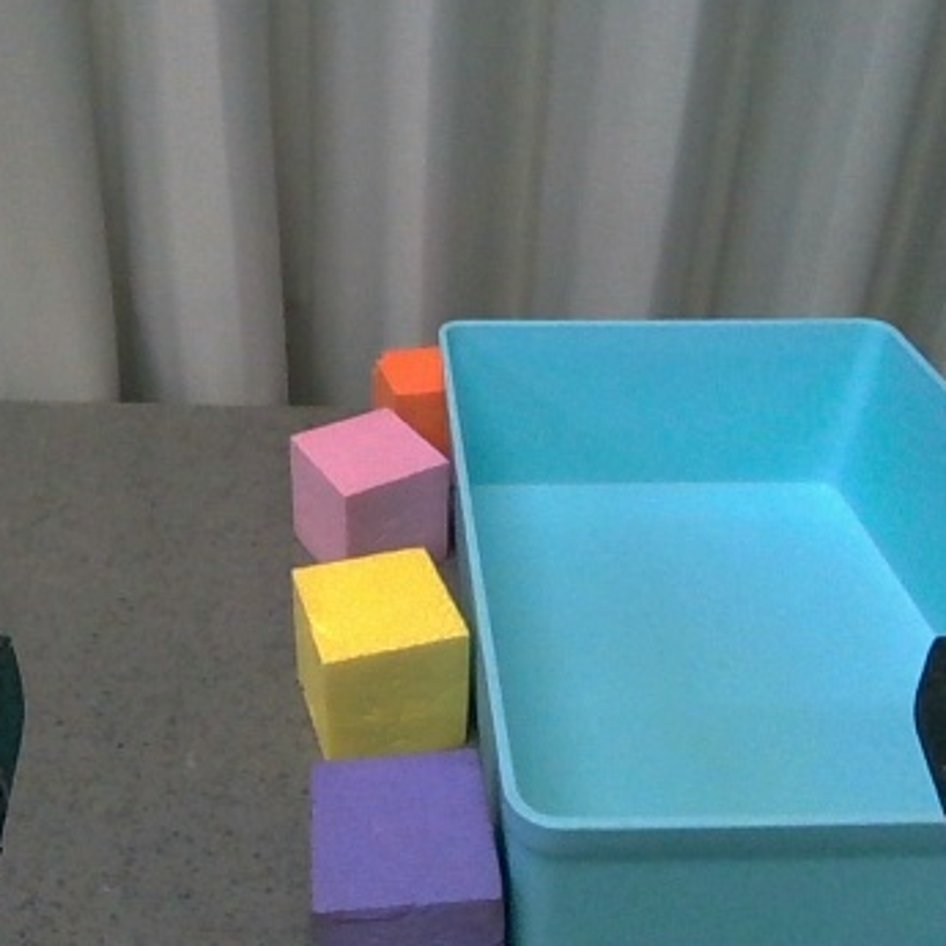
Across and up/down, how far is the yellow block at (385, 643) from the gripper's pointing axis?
2 millimeters to the right, 216 millimeters down.
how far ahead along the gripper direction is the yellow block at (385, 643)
248 millimeters.
